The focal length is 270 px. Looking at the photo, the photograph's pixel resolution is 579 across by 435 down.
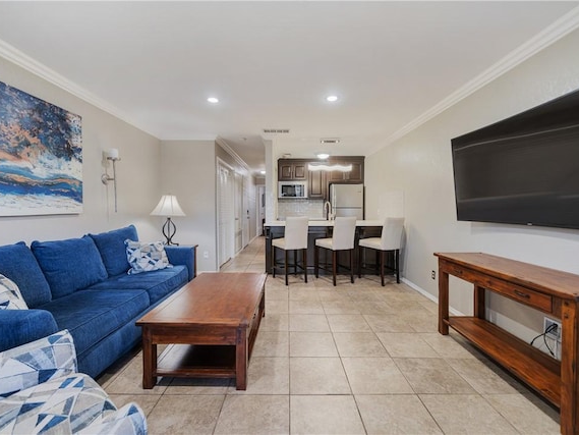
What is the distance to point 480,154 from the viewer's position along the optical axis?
238 cm

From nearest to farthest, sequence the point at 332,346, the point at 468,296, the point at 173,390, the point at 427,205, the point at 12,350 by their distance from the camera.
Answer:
the point at 12,350, the point at 173,390, the point at 332,346, the point at 468,296, the point at 427,205

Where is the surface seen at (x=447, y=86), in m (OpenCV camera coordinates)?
(1.54, -1.29, 2.76)

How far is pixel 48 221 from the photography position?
7.89 ft

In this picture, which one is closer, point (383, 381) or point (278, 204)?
point (383, 381)

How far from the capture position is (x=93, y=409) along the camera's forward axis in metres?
1.02

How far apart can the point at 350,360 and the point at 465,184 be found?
187 cm

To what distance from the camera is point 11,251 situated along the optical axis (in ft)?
6.12

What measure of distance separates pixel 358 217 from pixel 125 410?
5730 mm

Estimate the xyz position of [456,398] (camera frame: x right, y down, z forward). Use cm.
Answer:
(103, 112, 174)

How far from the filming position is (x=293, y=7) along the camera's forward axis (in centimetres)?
167

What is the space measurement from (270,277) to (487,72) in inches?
145

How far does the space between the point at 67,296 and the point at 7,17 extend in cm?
196

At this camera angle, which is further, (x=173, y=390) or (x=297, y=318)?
(x=297, y=318)

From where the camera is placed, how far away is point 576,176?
164cm

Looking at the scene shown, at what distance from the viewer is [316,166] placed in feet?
20.0

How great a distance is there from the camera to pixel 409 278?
4159 mm

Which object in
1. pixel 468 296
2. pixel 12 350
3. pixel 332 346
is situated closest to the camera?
pixel 12 350

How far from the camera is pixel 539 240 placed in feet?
6.66

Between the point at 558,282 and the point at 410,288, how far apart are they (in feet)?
8.29

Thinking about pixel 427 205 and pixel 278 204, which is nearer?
pixel 427 205

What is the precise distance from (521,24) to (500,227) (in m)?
1.48

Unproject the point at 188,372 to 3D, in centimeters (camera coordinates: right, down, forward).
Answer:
(-67, 102, 179)
